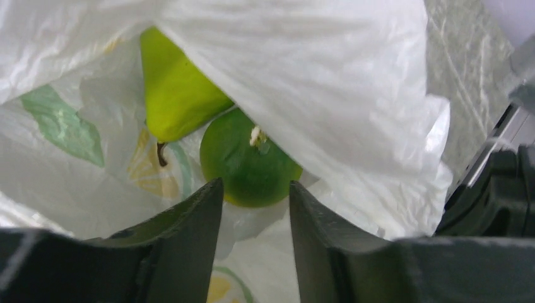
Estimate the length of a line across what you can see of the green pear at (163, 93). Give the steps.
Real span ≈ 4.7 cm
Endpoints: (146, 111), (193, 63)
Span in the image = √((193 - 146)² + (111 - 63)²) = 67 px
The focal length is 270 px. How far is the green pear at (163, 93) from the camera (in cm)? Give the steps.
Depth = focal length · real span / span in the image = 270 · 4.7 / 67 = 18.9 cm
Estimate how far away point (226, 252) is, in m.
0.209
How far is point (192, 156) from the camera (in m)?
0.211
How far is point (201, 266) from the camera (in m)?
0.100
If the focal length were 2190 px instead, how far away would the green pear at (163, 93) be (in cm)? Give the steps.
Depth = focal length · real span / span in the image = 2190 · 4.7 / 67 = 153.6 cm
